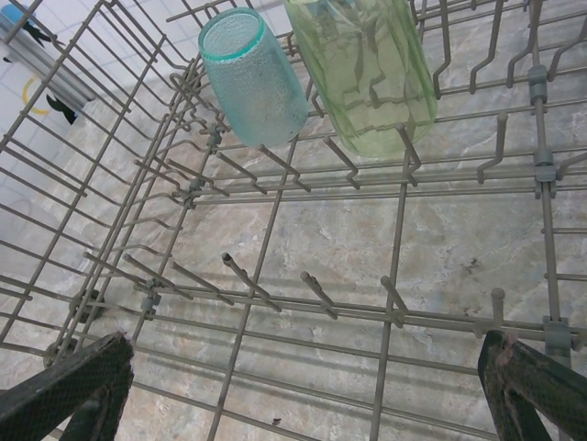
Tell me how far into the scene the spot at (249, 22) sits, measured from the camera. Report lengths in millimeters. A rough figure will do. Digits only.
264
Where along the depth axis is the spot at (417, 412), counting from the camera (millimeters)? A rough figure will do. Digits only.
225
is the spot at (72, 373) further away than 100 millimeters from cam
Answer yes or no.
no
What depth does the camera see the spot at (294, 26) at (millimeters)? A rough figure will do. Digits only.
211
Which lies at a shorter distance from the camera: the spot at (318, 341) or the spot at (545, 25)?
spot at (318, 341)
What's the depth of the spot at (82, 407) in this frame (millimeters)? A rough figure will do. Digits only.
80
